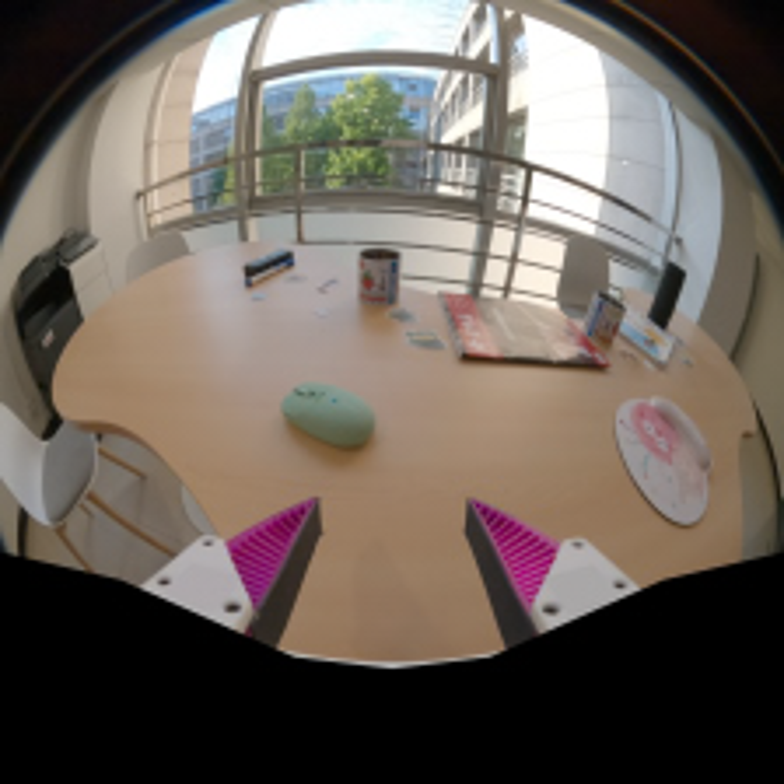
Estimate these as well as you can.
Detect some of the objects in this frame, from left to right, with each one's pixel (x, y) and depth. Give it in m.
- black stapler: [278, 260], 0.629 m
- green computer mouse: [334, 414], 0.282 m
- printed tin can: [379, 271], 0.468 m
- small paper card: [418, 337], 0.442 m
- white chair: [586, 264], 1.222 m
- printed tin can: [603, 316], 0.457 m

